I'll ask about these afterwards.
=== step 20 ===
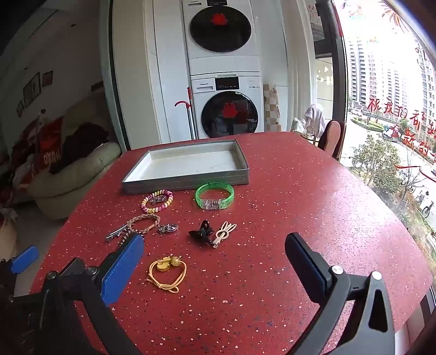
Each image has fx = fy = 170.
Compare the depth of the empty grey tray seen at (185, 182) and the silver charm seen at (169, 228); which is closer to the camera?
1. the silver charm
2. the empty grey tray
1.
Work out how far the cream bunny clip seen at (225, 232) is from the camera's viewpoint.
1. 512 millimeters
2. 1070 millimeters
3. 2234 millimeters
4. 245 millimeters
4.
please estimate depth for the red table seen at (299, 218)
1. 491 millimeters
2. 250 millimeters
2.
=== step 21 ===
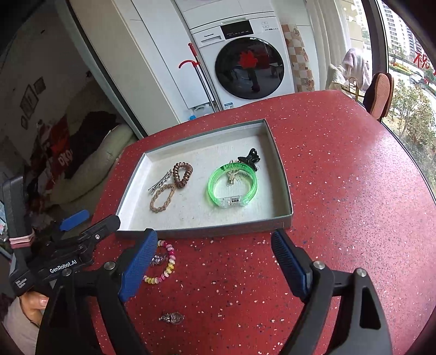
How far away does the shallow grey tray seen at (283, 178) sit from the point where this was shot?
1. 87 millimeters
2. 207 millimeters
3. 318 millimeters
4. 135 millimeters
2.
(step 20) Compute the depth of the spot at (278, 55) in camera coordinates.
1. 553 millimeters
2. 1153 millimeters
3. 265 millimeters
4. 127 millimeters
2.
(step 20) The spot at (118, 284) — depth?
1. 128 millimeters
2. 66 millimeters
2.
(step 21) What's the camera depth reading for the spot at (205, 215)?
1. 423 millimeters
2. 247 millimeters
2.
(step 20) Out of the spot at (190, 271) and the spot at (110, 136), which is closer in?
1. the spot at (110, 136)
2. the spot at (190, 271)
2.
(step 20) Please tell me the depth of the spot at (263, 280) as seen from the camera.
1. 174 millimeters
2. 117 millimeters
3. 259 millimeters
1.
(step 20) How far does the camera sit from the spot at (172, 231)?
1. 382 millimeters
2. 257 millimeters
2.
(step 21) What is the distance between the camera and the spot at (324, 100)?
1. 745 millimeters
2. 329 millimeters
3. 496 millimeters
2.
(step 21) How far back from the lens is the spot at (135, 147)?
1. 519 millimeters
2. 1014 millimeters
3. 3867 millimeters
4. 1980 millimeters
1.
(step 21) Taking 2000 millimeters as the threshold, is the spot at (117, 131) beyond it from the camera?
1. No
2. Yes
1.
